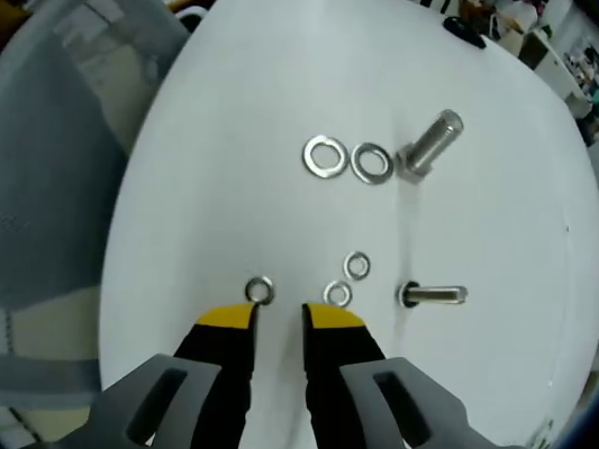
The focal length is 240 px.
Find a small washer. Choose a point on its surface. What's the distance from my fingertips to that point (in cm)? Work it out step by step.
Where the fingertips would meet: at (278, 309), depth ≈ 12.5 cm
Small washer: at (321, 139), depth ≈ 17.9 cm
Forward = object depth - fingertip depth = 17.9 - 12.5 = 5.4 cm
Right of the fingertips ≈ 3.5 cm
Down from the fingertips ≈ -10.9 cm
Straight-line distance = √(forward² + right² + down²) = √(5.4² + 3.5² + (-10.9)²) = 12.7 cm
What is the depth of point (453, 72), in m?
0.219
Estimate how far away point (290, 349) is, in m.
0.129
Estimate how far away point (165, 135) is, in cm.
18.8
